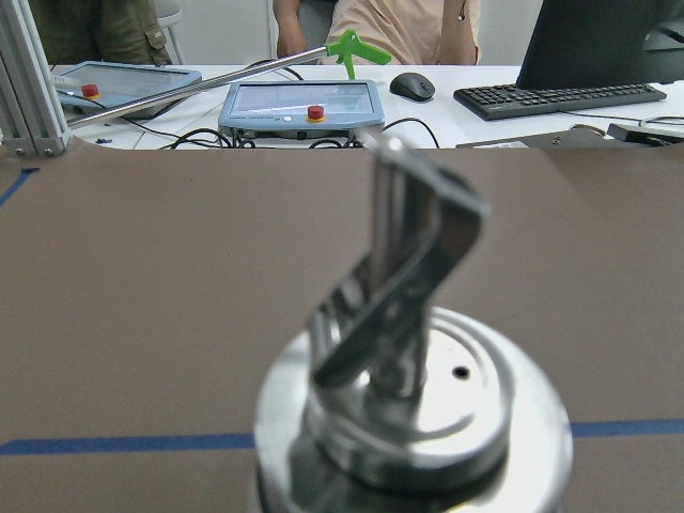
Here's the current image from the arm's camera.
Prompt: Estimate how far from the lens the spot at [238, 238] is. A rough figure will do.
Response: Roughly 46 cm from the viewpoint.

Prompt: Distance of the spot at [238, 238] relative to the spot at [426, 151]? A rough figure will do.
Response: approx 28 cm

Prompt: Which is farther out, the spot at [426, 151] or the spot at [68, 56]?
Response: Probably the spot at [68, 56].

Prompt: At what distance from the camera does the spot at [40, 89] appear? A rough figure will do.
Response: The spot at [40, 89] sits about 53 cm away.

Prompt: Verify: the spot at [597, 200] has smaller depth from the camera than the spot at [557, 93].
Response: yes

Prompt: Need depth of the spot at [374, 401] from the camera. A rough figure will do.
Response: Maybe 17 cm.

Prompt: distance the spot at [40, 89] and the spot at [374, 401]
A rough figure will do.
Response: Around 54 cm.

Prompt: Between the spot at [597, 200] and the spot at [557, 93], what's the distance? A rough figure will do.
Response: 60 cm

